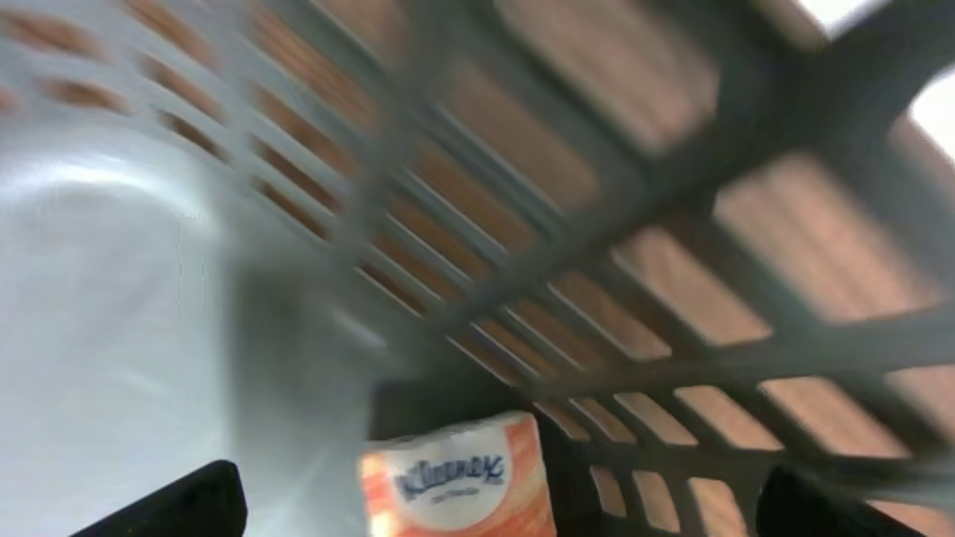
> how far left right up down to get on the basket at column 205, row 259
(in m)
left by 0.090, up by 0.011
> how much further forward from the jaw tips to the basket at column 205, row 259
(in m) Leave out the unit.
0.084
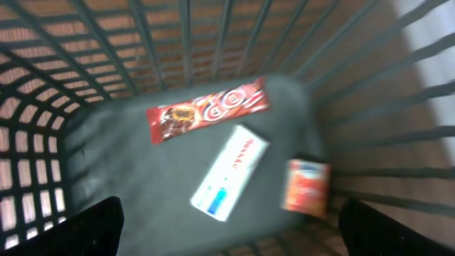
> how much further forward from the jaw tips to the packet at column 175, row 118
(in m) Leave out the unit.
0.222
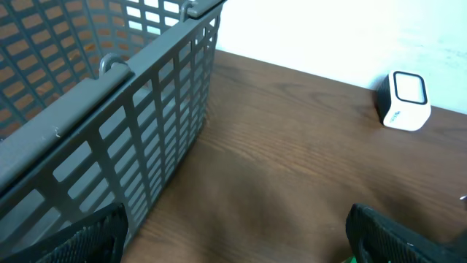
> how much further forward from the jaw tips to the basket at column 93, row 153
(in m) Leave out the unit.
0.058
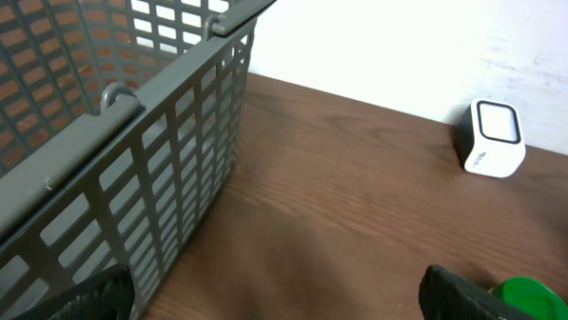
> how much further forward from the jaw tips to the basket at column 57, row 171
(in m) Leave out the unit.
0.027
